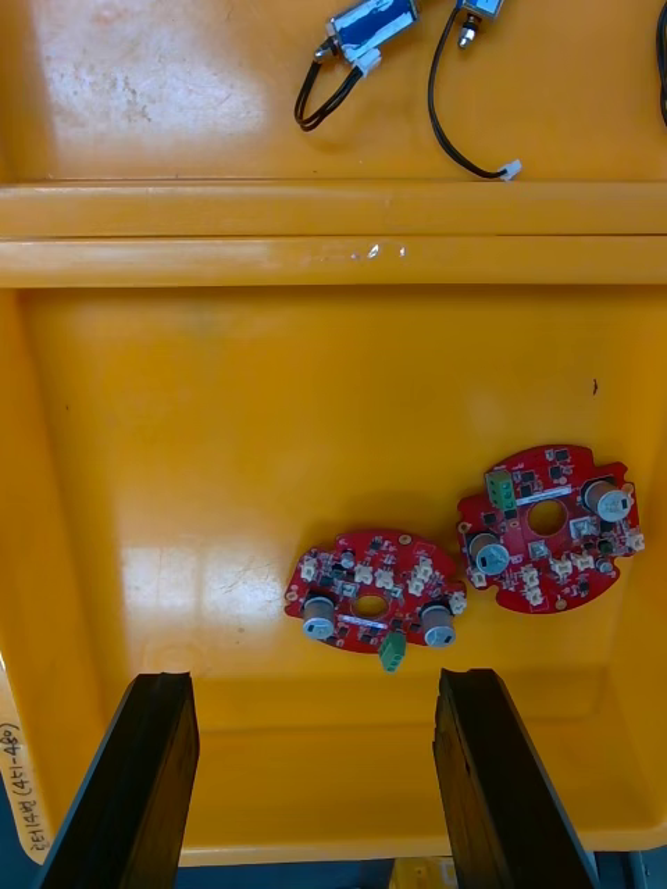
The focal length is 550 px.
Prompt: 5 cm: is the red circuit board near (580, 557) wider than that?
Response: Yes.

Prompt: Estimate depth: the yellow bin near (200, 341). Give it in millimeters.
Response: 245

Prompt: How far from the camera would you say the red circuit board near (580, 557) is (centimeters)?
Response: 27.6

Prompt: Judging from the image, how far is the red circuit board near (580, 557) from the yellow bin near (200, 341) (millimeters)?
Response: 216

